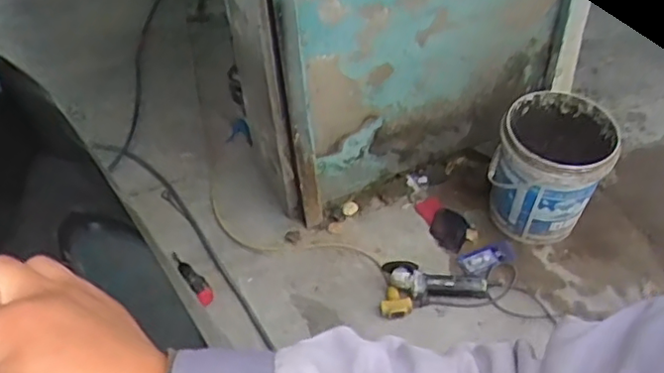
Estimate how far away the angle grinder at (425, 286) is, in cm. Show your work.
Opposite edges: (387, 289), (487, 289)
Physical size across the view: about 26.1 cm
Size in pixels = 487 - 387 = 100 px
Focal length: about 640 px
Depth = focal length * physical size / size in pixels = 640 * 26.1 / 100 = 167.0 cm
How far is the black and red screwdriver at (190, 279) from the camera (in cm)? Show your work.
Opposite edges: (174, 252), (210, 303)
Physical size across the view: about 17.0 cm
Size in pixels = sqrt((210 - 174)^2 + (303 - 252)^2) = 62 px
Depth = focal length * physical size / size in pixels = 640 * 17.0 / 62 = 175.5 cm
